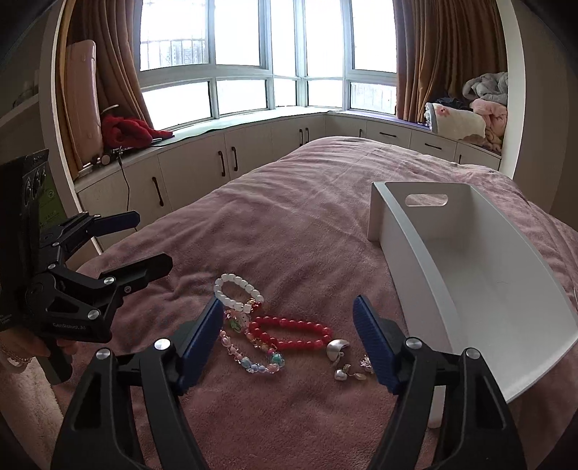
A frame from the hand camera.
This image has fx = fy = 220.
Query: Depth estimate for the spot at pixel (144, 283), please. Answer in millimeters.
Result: 118 mm.
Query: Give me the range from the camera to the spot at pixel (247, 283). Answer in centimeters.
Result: 27.0 cm.
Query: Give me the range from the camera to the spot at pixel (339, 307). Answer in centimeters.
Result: 23.7 cm.
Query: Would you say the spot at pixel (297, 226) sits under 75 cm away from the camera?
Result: Yes.
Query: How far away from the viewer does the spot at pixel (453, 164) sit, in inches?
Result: 22.3 in.
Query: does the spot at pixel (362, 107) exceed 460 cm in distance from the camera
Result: No.
